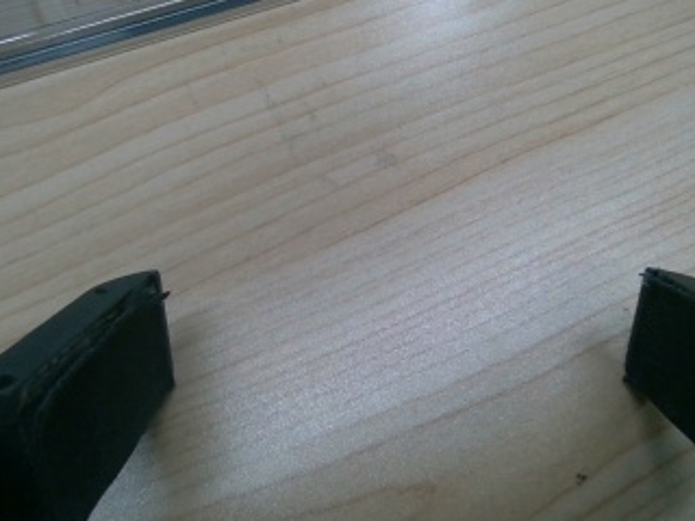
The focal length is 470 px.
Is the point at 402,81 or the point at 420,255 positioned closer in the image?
the point at 420,255

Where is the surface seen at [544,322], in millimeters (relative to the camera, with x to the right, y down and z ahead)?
(43, 13, 102)

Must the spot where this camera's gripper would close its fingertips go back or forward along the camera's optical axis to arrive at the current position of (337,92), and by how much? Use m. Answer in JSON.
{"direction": "forward", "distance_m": 0.019}

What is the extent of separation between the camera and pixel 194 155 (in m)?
0.124

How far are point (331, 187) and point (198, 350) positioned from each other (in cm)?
5.0

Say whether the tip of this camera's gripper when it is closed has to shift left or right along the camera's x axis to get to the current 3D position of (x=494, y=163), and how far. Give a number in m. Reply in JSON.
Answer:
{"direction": "right", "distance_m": 0.028}

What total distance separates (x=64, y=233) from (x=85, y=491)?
0.071 m

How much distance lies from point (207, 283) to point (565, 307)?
8.0 cm

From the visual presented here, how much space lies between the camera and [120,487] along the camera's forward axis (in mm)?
90

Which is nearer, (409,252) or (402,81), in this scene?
(409,252)

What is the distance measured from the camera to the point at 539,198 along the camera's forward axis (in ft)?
0.381

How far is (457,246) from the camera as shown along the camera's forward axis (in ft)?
0.364

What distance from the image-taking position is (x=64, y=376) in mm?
59

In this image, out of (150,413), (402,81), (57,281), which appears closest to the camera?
(150,413)

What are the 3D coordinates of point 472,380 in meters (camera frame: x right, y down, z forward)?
(0.026, 0.025, 0.097)

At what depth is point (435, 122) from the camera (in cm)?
12.7

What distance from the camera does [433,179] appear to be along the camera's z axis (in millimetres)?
119

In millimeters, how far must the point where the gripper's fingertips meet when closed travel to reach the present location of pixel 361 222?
18

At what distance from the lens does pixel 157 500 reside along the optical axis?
0.290ft

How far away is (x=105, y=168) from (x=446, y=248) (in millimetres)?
90

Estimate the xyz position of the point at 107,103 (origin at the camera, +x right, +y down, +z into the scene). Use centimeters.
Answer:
(-6.8, -4.4, 13.2)

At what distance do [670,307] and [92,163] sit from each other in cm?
13.2

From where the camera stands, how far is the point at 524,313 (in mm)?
103

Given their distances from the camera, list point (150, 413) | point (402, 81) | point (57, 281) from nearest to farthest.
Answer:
point (150, 413) → point (57, 281) → point (402, 81)

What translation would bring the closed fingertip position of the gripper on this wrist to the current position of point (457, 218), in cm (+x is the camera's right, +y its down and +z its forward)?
(1.7, -1.8, 0.1)

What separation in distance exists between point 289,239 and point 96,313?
51 mm

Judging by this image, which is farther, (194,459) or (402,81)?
(402,81)
